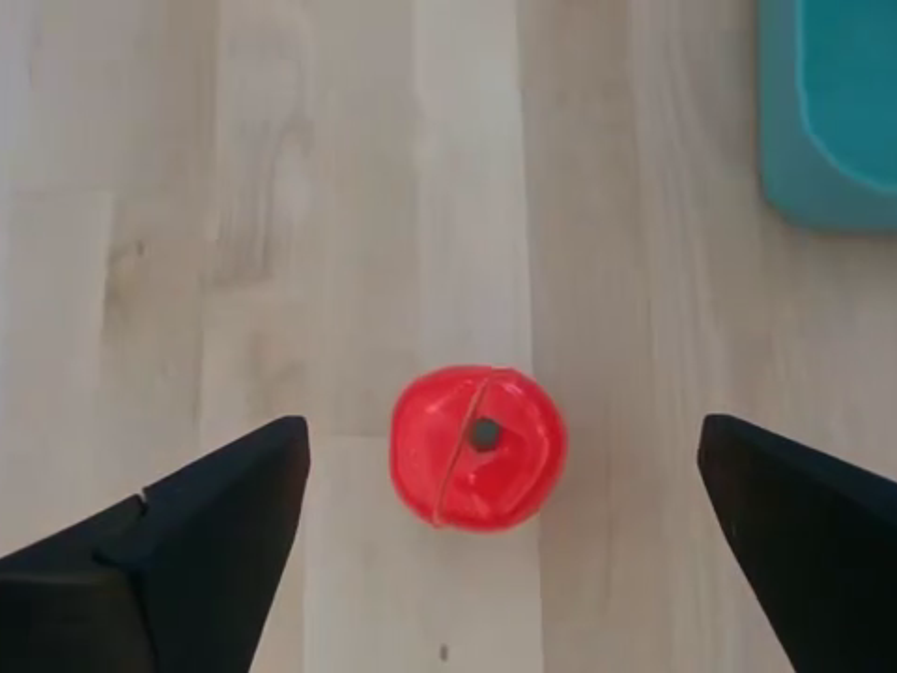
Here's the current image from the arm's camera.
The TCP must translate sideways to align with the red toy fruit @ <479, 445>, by 0.3 centimeters to the left.
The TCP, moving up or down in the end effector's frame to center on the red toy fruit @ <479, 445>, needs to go 3.8 centimeters down.
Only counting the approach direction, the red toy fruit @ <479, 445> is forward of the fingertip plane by 6.9 centimeters.
